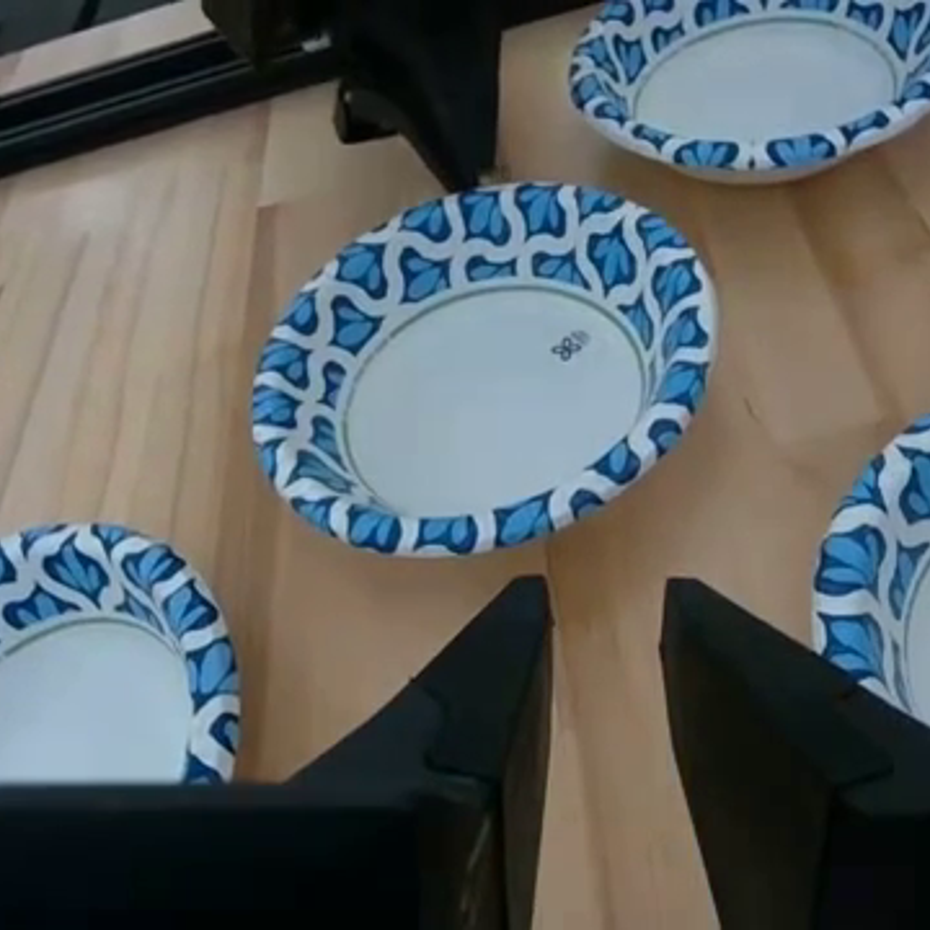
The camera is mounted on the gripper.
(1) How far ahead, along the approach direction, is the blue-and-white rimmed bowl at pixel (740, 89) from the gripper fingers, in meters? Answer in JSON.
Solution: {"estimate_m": 0.372}
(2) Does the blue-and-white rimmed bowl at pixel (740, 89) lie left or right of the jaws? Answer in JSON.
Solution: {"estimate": "right"}
